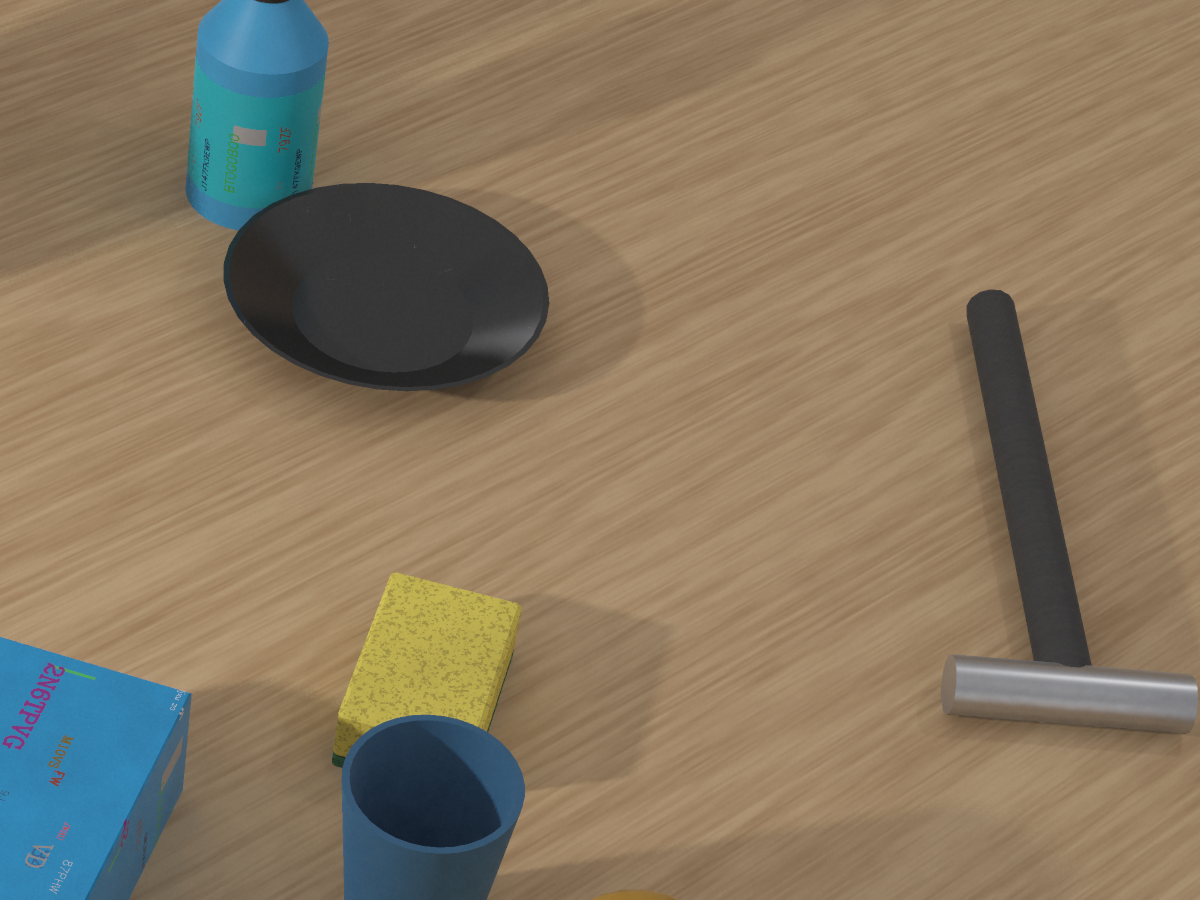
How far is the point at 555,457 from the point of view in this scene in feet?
4.743

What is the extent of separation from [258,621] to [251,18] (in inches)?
12.31

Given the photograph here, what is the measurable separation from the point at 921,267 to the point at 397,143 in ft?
0.928

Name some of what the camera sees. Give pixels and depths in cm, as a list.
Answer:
- plate (386, 287): 151.4 cm
- sponge (429, 658): 129.0 cm

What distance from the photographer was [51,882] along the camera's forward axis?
1137 mm

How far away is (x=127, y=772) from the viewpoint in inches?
46.54

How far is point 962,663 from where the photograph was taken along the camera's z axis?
1346 mm

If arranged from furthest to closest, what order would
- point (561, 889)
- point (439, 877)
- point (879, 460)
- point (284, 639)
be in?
point (879, 460), point (284, 639), point (561, 889), point (439, 877)

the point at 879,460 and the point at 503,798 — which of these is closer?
the point at 503,798

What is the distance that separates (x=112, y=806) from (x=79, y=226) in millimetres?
435

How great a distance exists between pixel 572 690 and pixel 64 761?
248 millimetres

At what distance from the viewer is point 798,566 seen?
1415 mm

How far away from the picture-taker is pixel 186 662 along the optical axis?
4.302 feet

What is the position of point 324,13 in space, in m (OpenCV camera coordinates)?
(-0.152, -0.241, 1.689)

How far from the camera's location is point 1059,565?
140.6 centimetres

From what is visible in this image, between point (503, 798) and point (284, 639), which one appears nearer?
point (503, 798)

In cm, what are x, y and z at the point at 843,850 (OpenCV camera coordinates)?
(10.3, 16.9, 128.9)

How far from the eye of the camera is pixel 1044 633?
4.514 ft
